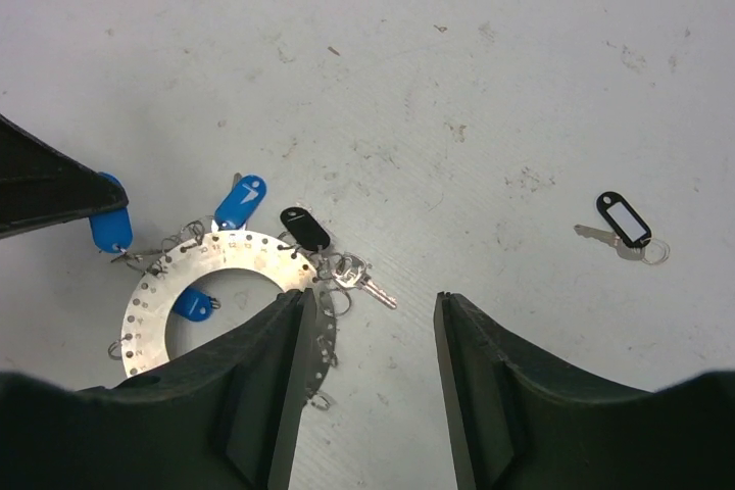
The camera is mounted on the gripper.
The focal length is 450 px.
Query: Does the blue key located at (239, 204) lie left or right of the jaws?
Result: left
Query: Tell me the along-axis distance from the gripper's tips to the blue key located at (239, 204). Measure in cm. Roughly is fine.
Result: roughly 15 cm
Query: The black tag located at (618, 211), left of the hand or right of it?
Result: right
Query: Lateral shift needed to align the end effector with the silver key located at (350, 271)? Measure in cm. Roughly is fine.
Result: 2 cm to the left
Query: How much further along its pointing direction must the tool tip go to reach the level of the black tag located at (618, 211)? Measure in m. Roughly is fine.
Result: roughly 0.15 m
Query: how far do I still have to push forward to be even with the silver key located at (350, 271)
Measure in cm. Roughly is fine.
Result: roughly 11 cm
